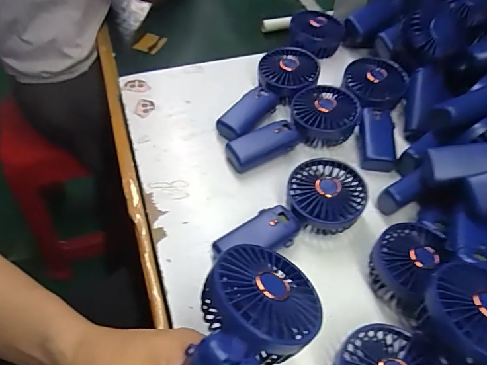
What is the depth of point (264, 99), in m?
0.52
